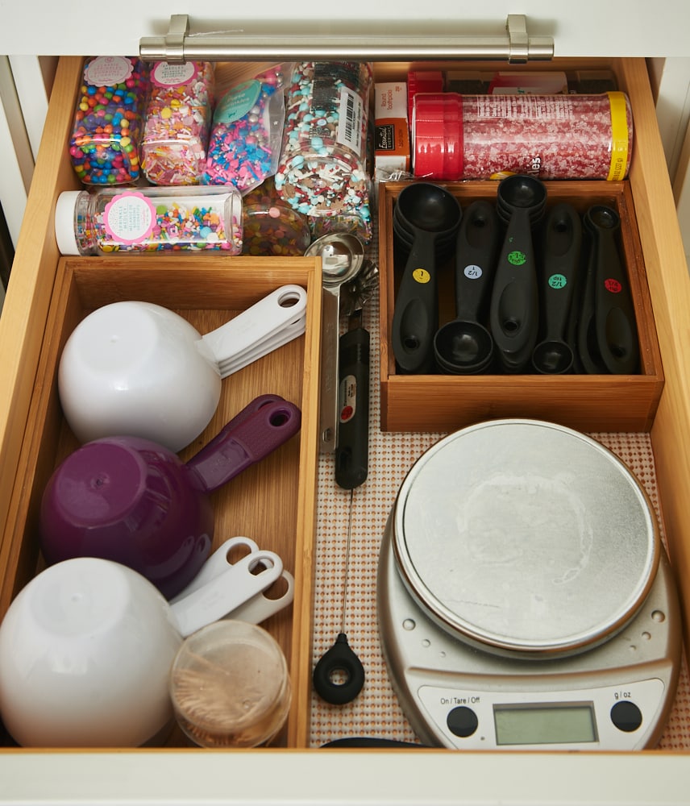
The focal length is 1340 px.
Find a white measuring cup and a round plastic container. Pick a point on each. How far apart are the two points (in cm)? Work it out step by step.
White measuring cup: at (164, 367), depth ≈ 80.3 cm
Round plastic container: at (521, 135), depth ≈ 88.9 cm
Offset in the image plane ≈ 27.3 cm
Depth offset = 88.9 - 80.3 = 8.6 cm
Total distance = sqrt(offset in the image plane^2 + depth offset^2) = sqrt(27.3^2 + 8.6^2) = 28.6 cm
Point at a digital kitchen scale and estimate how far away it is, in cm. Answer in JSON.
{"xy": [527, 596], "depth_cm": 74.6}
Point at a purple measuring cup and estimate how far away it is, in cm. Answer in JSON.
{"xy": [154, 496], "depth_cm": 74.8}
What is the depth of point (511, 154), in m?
0.891
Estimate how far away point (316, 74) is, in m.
0.917
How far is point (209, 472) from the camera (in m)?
0.802
